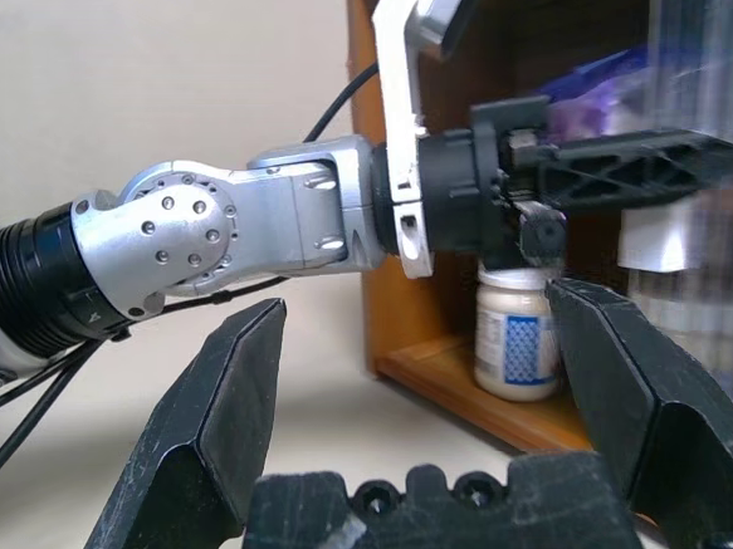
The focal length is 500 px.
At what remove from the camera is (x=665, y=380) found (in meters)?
0.07

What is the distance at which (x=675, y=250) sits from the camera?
18.3cm

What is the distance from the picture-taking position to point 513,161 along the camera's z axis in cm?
17.5

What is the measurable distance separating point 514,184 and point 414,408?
0.682ft

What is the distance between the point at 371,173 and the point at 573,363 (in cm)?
11.8

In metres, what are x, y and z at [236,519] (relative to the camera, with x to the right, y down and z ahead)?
(-0.019, 0.037, 0.073)

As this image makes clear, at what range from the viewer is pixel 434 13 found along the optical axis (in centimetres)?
17.7

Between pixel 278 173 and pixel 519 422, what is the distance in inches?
7.42

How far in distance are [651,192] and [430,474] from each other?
15.3 centimetres

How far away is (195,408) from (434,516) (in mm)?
36

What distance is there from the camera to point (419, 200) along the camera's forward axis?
0.595ft

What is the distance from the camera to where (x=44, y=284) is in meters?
0.18

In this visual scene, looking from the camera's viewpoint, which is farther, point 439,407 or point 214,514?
point 439,407

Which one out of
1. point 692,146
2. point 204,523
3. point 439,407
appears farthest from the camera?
point 439,407

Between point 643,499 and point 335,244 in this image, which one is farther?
point 335,244

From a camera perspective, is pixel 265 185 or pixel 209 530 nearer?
pixel 209 530

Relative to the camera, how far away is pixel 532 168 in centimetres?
17.4

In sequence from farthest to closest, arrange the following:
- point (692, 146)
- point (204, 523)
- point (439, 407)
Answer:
1. point (439, 407)
2. point (692, 146)
3. point (204, 523)

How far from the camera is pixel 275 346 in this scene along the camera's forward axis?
0.10 meters

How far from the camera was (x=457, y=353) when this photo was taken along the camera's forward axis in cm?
37.4

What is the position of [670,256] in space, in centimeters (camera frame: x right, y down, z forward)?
(11.3, -0.7, 18.3)

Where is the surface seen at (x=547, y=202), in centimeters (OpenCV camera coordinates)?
(6.5, -2.6, 17.6)

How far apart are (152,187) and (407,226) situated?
0.322ft
